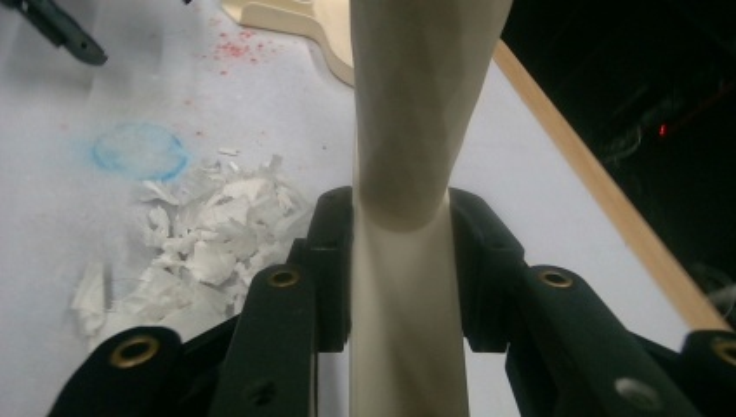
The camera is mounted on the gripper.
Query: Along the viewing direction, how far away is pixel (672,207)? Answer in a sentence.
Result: The depth of pixel (672,207) is 1.417 m.
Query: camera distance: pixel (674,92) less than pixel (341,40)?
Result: No.
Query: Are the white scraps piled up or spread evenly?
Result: The white scraps are heaped in a loose pile.
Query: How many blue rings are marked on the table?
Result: One
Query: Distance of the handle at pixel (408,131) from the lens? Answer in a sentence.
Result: From the viewpoint of this photo, the handle at pixel (408,131) is 0.074 m away.
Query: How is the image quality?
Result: Dim, slightly soft and grainy
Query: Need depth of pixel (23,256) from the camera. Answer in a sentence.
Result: In camera coordinates, pixel (23,256) has a depth of 0.166 m.
